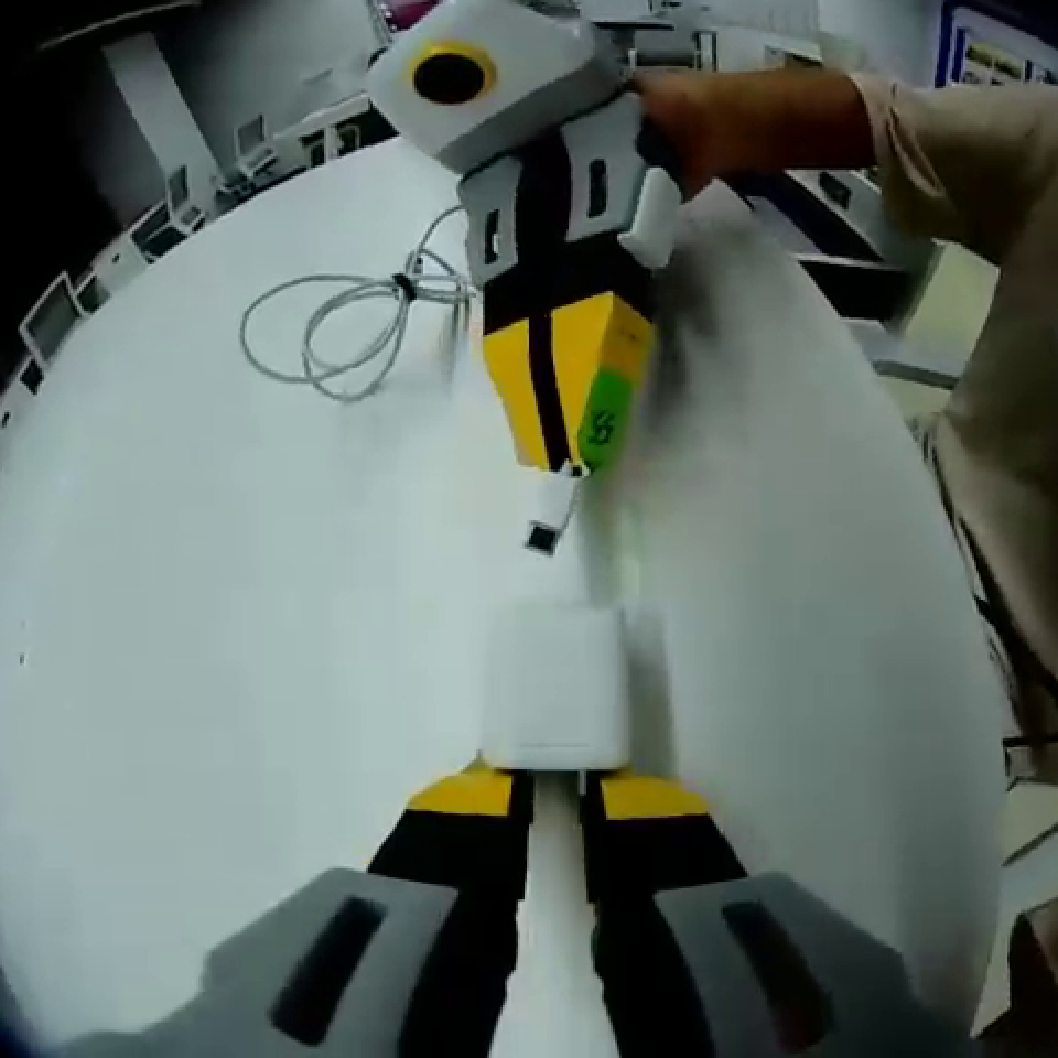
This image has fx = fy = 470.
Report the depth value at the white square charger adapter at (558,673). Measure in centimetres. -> 9.9
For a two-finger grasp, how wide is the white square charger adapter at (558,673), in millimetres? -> 31
